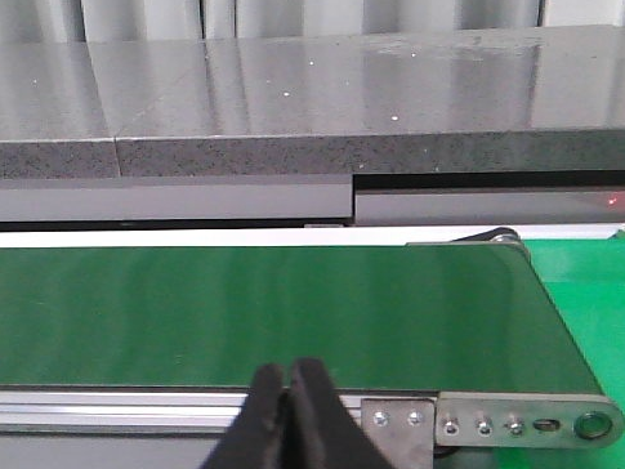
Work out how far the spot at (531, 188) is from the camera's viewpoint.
0.610m
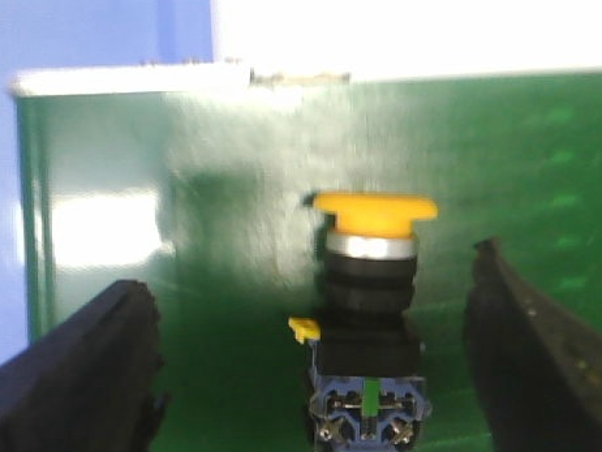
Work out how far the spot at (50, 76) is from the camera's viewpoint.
0.209m
